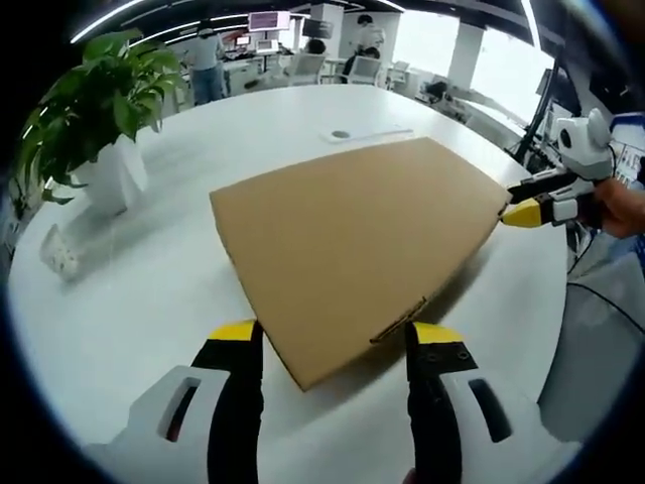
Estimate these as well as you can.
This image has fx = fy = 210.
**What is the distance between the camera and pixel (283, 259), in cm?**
12.0 cm

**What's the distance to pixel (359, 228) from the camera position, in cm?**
14.1 cm

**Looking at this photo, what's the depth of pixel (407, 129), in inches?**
21.1 in

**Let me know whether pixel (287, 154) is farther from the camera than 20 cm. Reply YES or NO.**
YES

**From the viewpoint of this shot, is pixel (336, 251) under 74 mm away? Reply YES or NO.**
NO

